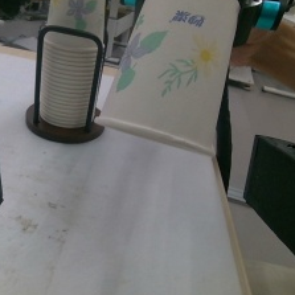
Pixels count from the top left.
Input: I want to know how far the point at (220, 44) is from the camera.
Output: 0.148 m from the camera.
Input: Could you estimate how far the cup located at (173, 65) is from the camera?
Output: Roughly 0.140 m from the viewpoint.
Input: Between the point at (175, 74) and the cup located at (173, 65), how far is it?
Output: Close to 0.005 m.
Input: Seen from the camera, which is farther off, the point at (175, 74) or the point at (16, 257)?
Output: The point at (16, 257) is further.
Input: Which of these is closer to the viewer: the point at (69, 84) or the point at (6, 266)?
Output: Pretty sure it's the point at (6, 266).
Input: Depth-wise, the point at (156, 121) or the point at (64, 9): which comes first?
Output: Should be the point at (156, 121).
